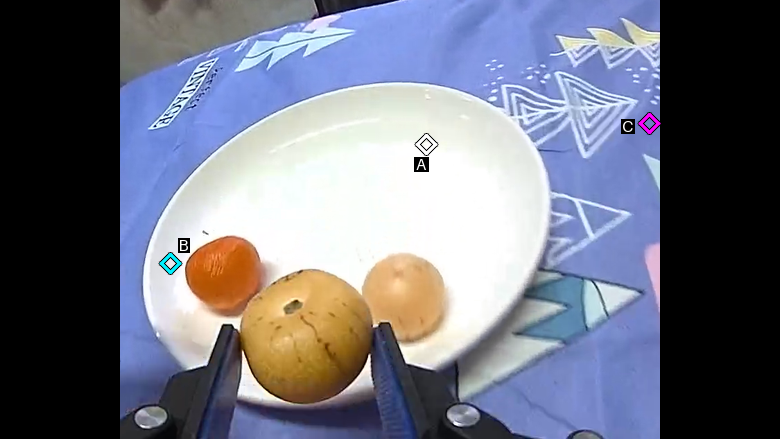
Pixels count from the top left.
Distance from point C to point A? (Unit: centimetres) 17.8 cm
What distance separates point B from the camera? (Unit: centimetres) 25.5 cm
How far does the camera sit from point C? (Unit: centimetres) 27.8 cm
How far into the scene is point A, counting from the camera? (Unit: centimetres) 30.6 cm
